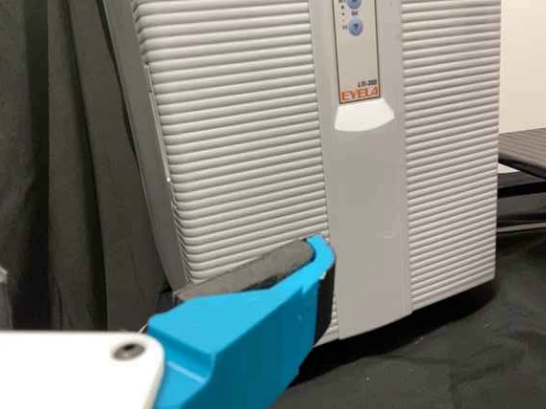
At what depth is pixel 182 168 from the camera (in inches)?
12.31

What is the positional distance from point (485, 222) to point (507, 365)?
0.129 meters

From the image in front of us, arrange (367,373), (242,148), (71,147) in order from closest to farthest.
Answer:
1. (242,148)
2. (367,373)
3. (71,147)

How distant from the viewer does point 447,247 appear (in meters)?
0.414

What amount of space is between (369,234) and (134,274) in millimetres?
294

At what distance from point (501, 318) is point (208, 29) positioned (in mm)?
384

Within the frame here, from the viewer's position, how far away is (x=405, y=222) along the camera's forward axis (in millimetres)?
389

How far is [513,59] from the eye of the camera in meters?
0.570

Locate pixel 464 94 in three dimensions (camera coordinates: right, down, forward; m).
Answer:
(0.165, -0.096, 0.379)

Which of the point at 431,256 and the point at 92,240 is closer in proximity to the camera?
the point at 431,256

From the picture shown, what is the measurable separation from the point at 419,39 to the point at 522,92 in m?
0.314

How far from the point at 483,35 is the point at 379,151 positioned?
135 mm

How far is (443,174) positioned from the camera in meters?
0.392

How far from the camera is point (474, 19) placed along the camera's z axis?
1.196 ft

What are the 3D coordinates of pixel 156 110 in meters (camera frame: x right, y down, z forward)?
(-0.083, -0.067, 0.303)

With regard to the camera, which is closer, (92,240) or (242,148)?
(242,148)

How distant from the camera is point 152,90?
298mm

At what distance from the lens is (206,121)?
309 millimetres

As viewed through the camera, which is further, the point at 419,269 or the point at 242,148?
the point at 419,269

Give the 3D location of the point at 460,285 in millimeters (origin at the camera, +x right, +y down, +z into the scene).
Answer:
(184, 79, 432)

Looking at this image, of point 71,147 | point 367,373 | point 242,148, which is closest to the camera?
point 242,148

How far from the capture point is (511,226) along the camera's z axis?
2.011ft

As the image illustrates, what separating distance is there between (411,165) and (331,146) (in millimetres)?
81
